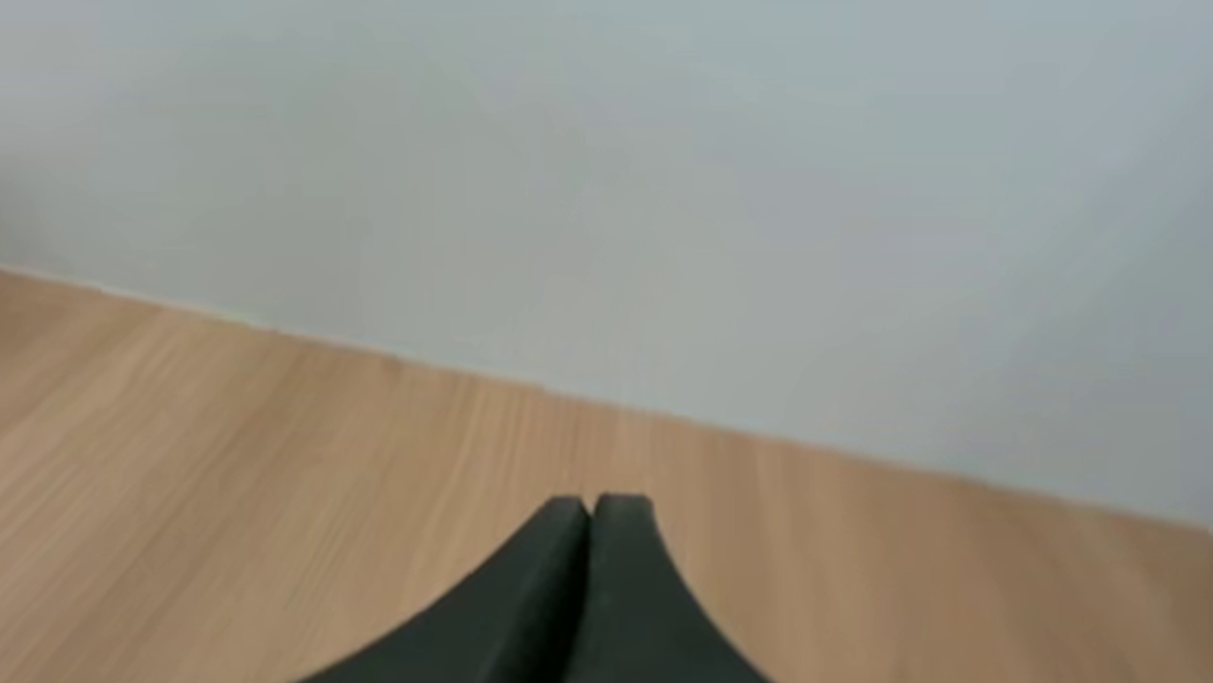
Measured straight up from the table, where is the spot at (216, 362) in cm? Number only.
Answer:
0.0
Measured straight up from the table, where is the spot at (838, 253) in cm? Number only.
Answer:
12.5
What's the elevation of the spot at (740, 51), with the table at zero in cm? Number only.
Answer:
21.7
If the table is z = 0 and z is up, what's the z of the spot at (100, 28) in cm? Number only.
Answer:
15.1
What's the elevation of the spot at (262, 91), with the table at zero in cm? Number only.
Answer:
13.8
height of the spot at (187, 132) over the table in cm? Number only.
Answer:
10.7
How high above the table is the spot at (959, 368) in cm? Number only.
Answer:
7.3
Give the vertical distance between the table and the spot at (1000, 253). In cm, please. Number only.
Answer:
14.7
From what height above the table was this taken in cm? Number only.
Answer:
29.5
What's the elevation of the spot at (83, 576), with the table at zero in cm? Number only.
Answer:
0.0
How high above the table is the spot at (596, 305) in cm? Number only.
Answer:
6.2
